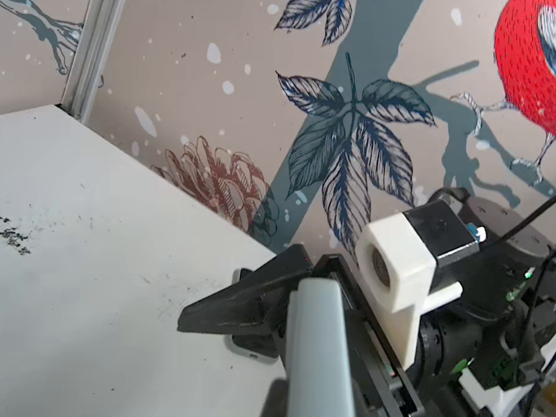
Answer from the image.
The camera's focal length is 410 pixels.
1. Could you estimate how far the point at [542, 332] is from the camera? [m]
It's roughly 0.331 m from the lens.
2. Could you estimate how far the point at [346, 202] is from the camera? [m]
It's roughly 0.760 m from the lens.
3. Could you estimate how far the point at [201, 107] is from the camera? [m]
It's roughly 0.780 m from the lens.
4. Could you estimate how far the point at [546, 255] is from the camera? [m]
It's roughly 0.259 m from the lens.
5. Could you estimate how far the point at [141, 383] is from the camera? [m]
It's roughly 0.479 m from the lens.
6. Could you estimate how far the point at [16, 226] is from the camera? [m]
It's roughly 0.556 m from the lens.
